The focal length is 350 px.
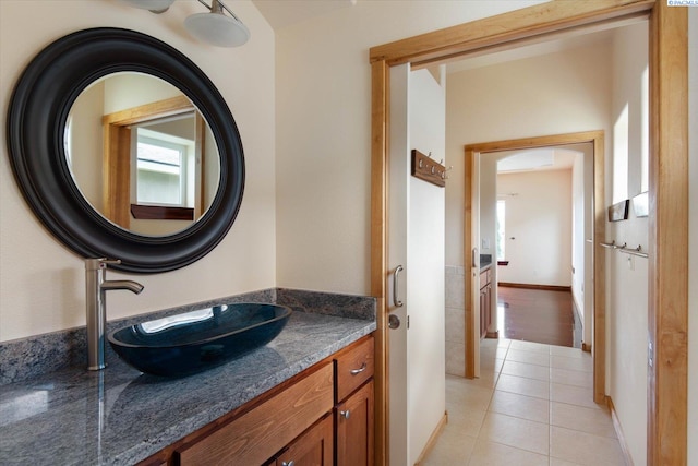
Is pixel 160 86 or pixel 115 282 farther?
pixel 160 86

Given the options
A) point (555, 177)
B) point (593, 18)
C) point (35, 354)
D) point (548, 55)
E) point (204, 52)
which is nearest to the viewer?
point (35, 354)

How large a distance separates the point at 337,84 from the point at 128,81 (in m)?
0.89

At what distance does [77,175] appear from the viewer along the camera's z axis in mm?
1128

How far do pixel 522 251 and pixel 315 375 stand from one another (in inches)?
312

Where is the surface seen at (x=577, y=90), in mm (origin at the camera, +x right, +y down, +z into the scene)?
(1826, -1142, 2822)

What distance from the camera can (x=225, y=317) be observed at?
1.47 metres

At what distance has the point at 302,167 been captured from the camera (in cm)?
183

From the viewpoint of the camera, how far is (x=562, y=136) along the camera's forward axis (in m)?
2.86

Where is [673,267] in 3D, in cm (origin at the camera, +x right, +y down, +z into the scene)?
(104, 11, 113)

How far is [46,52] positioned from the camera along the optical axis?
3.41 feet

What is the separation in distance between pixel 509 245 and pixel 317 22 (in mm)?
7604

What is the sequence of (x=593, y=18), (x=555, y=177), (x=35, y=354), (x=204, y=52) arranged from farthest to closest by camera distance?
(x=555, y=177) → (x=204, y=52) → (x=593, y=18) → (x=35, y=354)

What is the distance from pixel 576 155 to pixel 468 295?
15.7ft

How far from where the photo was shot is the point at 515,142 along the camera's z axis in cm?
304

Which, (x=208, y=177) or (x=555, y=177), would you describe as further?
(x=555, y=177)

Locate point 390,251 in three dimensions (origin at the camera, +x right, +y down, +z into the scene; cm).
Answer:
(19, 9, 162)

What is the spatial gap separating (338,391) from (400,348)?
15.4 inches

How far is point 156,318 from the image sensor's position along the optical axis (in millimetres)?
1315

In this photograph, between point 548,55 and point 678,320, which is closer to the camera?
point 678,320

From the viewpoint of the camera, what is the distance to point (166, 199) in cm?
141

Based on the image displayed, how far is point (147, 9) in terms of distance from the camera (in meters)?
1.20

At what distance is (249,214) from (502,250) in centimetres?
777
